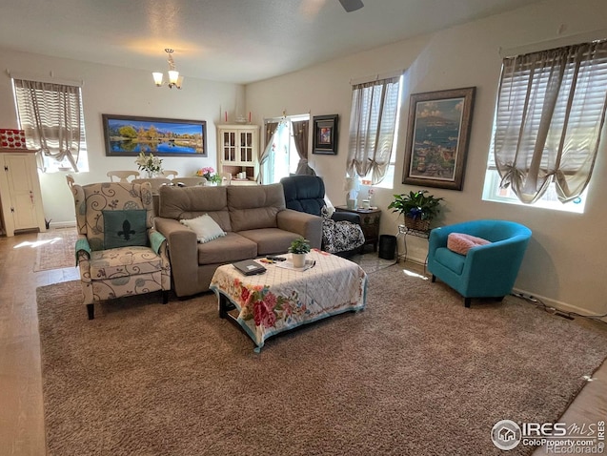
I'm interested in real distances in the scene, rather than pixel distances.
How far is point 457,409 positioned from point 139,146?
20.9 ft

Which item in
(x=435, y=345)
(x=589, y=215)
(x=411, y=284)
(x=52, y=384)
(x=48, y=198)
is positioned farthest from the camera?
(x=48, y=198)

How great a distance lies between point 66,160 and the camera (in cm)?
564

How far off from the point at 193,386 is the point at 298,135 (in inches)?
188

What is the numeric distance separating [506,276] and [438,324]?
876mm

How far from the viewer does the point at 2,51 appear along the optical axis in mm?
4947

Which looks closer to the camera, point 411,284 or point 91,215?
point 91,215

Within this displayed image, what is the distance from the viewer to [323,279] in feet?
8.66

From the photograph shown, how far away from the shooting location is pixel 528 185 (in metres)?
3.23

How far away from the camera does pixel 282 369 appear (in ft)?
7.07

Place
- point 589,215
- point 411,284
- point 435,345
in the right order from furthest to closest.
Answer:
point 411,284, point 589,215, point 435,345

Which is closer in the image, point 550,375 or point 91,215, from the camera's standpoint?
point 550,375

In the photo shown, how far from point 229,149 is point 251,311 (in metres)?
5.42

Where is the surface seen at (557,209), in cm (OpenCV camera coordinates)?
(235, -17, 313)

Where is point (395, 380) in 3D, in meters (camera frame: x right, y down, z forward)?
(0.57, 0.94, 2.09)

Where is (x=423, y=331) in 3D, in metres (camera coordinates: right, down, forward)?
(0.95, 0.82, 2.69)

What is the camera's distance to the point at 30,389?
6.45ft

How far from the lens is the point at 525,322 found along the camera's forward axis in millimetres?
2895

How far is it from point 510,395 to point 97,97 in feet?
22.3

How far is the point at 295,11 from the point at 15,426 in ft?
12.4

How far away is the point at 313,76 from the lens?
555 centimetres

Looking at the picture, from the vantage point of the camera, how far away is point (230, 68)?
578 centimetres
